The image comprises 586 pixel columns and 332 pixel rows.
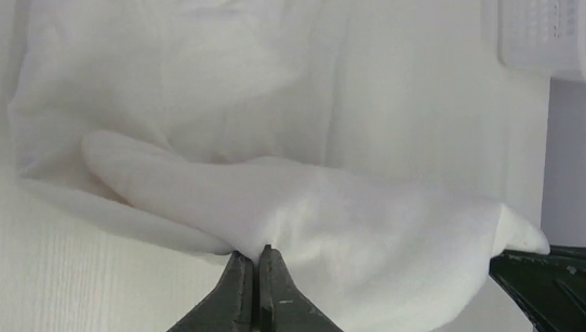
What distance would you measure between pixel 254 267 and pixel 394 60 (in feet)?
1.257

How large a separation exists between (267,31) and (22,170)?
0.671 ft

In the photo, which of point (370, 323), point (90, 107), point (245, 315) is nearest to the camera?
point (245, 315)

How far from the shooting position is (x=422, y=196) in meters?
0.210

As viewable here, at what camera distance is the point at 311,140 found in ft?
1.297

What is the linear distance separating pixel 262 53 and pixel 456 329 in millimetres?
400

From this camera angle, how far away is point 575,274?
24.0 cm

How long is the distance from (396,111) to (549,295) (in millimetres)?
254

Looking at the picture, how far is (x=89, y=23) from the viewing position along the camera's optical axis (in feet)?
0.894

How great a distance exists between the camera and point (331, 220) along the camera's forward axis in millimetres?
172

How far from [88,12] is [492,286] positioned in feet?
1.823

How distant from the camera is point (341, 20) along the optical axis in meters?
0.420

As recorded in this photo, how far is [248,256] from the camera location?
5.62 inches

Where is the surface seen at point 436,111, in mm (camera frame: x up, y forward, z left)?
(57, 516, -152)

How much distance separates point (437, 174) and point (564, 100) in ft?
1.218

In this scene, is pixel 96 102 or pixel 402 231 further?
pixel 96 102

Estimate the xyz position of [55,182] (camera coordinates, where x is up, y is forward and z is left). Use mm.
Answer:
(-9, 248, 130)

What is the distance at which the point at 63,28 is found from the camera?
262 mm

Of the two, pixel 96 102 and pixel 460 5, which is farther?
pixel 460 5

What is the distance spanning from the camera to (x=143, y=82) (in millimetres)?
296

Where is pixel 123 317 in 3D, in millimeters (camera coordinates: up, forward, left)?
(-97, 287, 109)

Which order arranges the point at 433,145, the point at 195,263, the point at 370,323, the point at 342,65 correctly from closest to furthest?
1. the point at 370,323
2. the point at 195,263
3. the point at 342,65
4. the point at 433,145

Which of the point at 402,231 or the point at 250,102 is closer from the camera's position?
the point at 402,231
